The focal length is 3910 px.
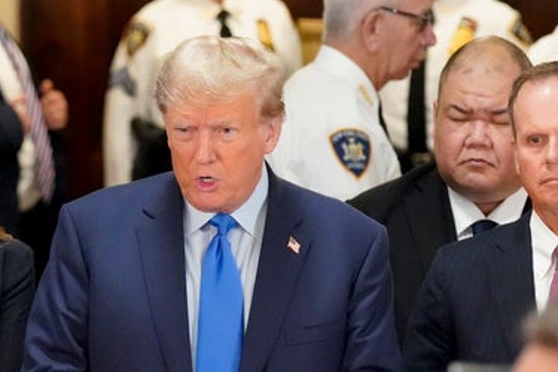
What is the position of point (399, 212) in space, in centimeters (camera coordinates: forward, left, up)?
(962, -30, -6)

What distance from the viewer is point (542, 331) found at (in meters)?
4.34

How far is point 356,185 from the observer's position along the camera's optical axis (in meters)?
10.6

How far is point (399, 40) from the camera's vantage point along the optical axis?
1153 cm

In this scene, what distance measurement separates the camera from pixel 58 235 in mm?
8164

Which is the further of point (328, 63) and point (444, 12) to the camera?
point (444, 12)

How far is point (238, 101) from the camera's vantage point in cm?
811

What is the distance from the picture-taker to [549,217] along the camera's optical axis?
8325mm

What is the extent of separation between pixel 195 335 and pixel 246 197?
359mm

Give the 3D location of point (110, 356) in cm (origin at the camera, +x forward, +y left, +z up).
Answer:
(793, 34, -35)

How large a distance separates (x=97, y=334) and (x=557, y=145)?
1.12 metres

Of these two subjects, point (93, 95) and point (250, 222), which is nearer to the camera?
point (250, 222)

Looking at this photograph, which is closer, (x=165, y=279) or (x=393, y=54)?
(x=165, y=279)

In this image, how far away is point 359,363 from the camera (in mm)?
7950

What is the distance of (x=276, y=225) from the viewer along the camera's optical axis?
8.06 m

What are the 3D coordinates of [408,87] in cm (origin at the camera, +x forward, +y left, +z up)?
(1508, -50, 38)

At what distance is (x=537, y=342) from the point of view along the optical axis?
4356 millimetres

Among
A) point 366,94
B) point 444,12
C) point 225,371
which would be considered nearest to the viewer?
point 225,371

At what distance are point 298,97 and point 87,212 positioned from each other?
9.62 ft

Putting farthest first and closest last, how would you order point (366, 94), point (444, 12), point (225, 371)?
point (444, 12) > point (366, 94) > point (225, 371)

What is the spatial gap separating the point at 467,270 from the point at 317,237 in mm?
347

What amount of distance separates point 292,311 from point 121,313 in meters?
0.35

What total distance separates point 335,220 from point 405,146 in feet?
22.1
